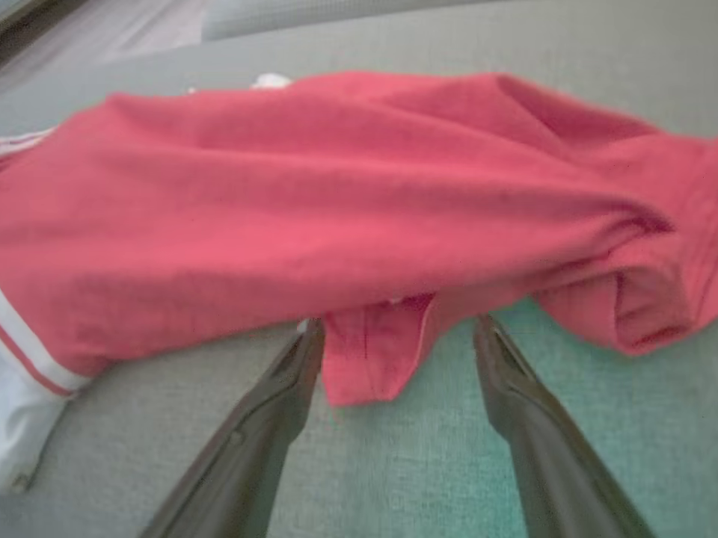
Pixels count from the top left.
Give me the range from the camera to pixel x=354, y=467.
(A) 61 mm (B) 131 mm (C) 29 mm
B
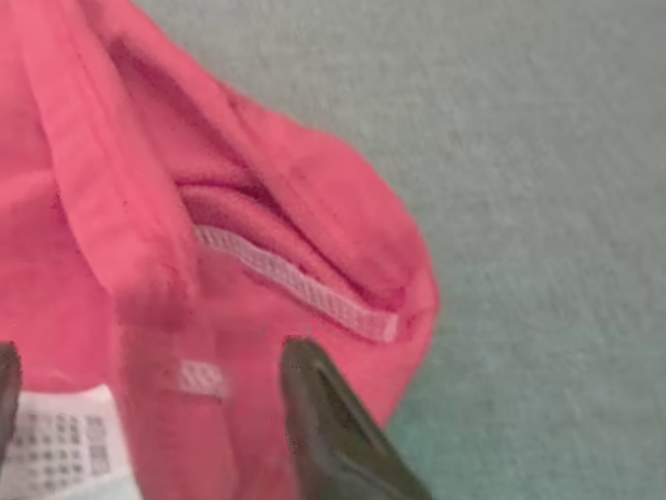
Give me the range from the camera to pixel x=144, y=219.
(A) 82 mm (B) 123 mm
B
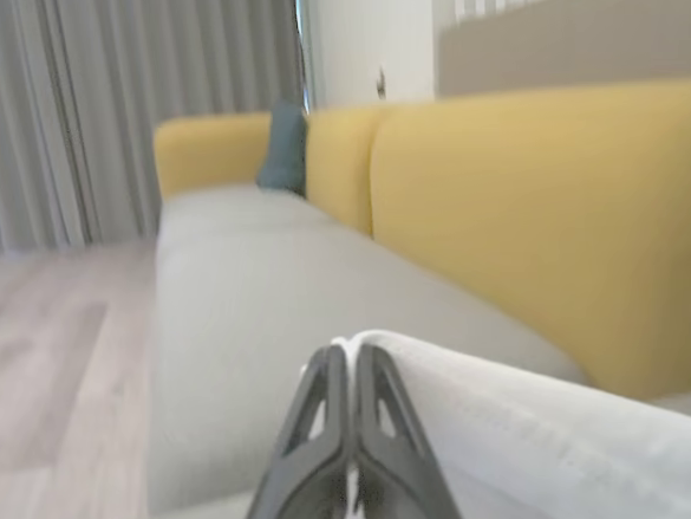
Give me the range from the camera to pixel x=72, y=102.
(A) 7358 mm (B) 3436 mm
B
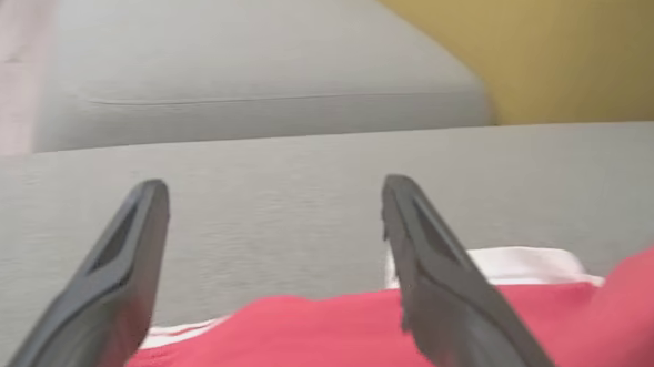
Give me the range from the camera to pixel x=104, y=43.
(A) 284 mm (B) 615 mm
B
